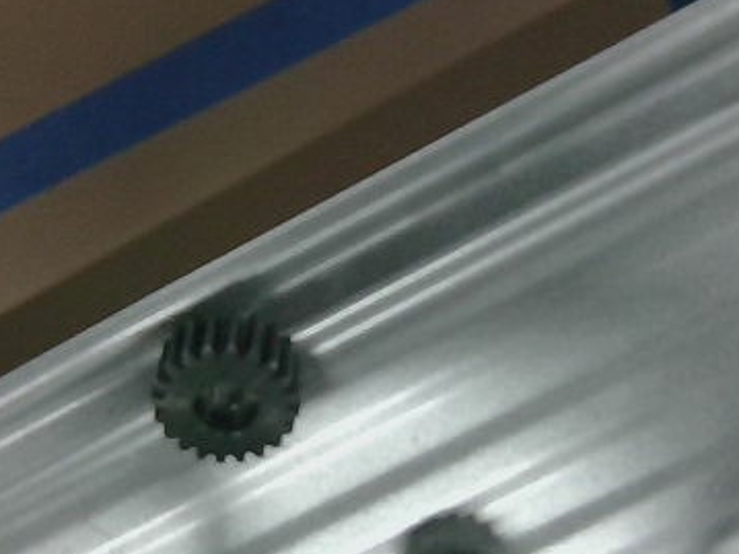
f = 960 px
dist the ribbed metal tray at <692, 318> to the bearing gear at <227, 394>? around 0.075 meters
